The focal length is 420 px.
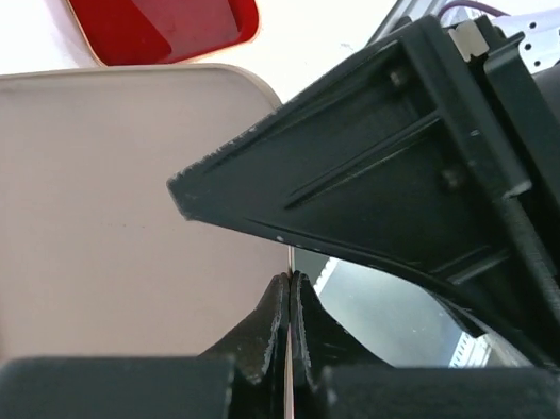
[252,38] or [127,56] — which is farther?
[252,38]

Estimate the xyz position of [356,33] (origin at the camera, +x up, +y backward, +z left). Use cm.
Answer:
(21.6, -51.7, -9.4)

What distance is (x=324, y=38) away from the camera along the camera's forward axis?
1.583 ft

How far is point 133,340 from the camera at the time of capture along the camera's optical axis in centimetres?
17.9

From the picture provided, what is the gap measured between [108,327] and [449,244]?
14.4 centimetres

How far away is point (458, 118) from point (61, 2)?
32.2 centimetres

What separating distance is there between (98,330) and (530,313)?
0.17m

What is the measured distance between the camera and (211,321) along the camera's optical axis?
168 millimetres

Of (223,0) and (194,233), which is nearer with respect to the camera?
(194,233)

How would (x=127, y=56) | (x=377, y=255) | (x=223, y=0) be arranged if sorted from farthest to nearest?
1. (x=223, y=0)
2. (x=127, y=56)
3. (x=377, y=255)

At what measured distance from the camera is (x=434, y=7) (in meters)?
0.62

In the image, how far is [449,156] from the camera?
0.11 metres

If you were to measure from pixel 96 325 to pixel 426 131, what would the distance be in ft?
0.51

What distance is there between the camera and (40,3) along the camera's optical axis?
30.7 centimetres

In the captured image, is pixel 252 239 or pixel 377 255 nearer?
pixel 377 255

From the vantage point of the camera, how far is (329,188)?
11.8 cm

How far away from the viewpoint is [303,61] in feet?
1.52

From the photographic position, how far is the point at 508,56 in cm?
10.3

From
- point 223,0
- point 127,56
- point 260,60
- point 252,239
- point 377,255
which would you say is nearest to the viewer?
point 377,255

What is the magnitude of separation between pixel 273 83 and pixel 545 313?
1.247 ft

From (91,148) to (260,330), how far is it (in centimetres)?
11.0

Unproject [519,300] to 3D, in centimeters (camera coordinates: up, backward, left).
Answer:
(-2.3, -10.4, -6.2)

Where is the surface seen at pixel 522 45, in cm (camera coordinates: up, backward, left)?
(15.3, -38.2, -22.5)
